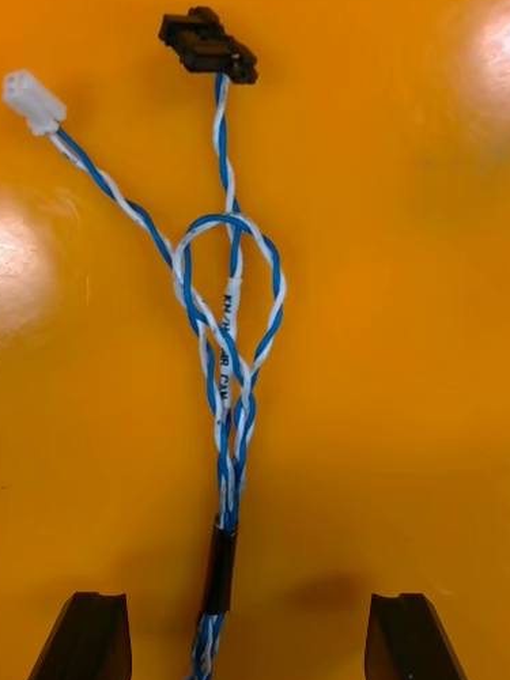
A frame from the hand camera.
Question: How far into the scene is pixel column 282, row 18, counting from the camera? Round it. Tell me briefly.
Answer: Roughly 3 in.

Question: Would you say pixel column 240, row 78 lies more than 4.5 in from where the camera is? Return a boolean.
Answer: False

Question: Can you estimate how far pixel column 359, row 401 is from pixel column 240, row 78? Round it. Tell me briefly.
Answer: 2 in or so.

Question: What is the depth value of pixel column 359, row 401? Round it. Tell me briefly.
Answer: Depth: 4 in.

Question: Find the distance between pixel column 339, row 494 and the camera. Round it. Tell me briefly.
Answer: I'd estimate 4 in.

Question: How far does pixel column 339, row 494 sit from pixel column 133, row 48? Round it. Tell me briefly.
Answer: Around 3 in.

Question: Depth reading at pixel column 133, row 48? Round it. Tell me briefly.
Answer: Around 3 in.

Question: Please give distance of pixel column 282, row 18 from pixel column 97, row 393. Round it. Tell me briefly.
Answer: They're about 3 in apart.

